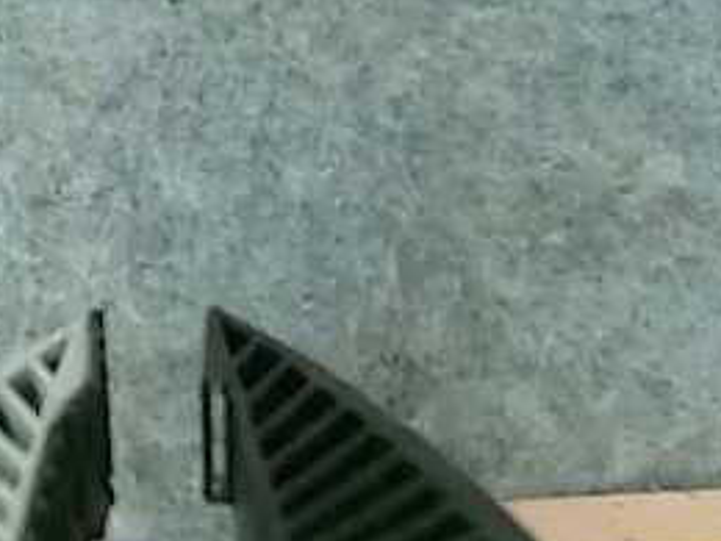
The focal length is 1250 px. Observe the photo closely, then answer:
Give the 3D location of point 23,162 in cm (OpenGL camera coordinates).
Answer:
(-6.2, 2.0, -22.4)

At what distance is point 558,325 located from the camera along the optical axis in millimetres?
240

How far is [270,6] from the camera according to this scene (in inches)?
9.85

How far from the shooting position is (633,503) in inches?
8.69

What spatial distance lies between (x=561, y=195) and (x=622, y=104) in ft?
0.089

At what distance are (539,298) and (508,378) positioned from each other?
0.058ft

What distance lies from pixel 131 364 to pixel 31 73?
0.060m

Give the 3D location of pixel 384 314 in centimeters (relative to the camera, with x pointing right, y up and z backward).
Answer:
(0.4, -0.8, -23.2)

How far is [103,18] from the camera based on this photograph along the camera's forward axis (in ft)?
0.786

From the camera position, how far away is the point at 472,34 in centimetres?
26.0

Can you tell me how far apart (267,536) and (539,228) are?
0.153m

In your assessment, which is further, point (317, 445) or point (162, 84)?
point (162, 84)

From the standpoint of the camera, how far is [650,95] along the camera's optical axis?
26.6 centimetres

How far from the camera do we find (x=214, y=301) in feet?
0.735

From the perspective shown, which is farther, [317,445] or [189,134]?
[189,134]

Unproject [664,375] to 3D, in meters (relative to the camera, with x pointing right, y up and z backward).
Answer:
(0.056, -0.019, -0.242)

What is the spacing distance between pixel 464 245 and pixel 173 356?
61mm

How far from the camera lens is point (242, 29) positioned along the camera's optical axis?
247mm

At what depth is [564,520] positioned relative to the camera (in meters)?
0.217

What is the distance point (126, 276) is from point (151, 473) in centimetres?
3.5
